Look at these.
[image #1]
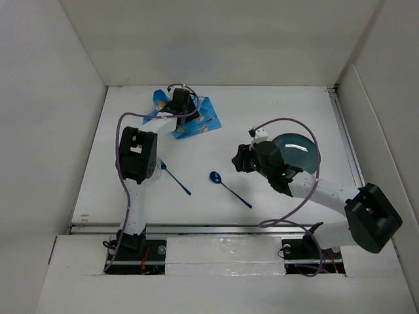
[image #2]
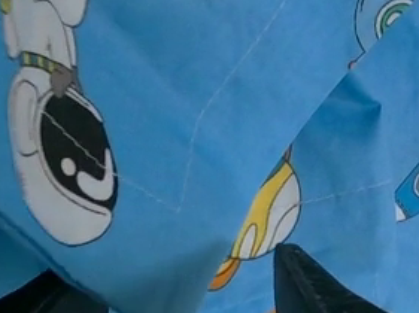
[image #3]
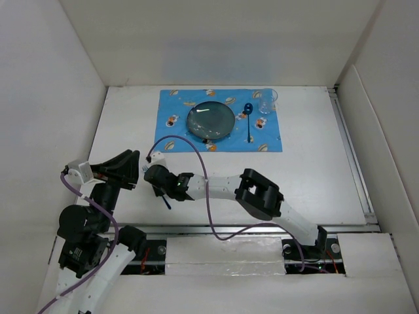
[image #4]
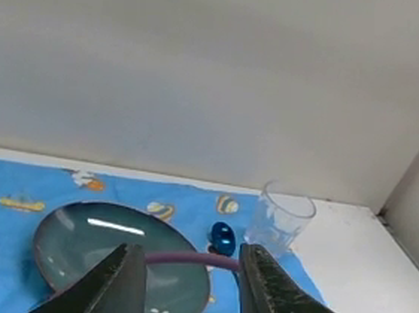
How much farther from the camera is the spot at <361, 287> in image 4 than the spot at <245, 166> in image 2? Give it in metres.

0.746

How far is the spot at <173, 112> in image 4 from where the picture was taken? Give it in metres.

0.875

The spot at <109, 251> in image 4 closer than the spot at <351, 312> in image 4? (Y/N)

Y

